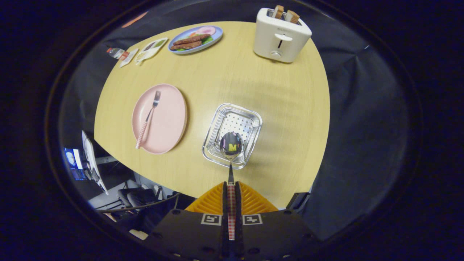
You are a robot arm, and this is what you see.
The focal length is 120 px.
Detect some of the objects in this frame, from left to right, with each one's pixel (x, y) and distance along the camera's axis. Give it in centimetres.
1. pink plate: [166, 125]; 27.6 cm
2. silver metal basket: [227, 117]; 26.5 cm

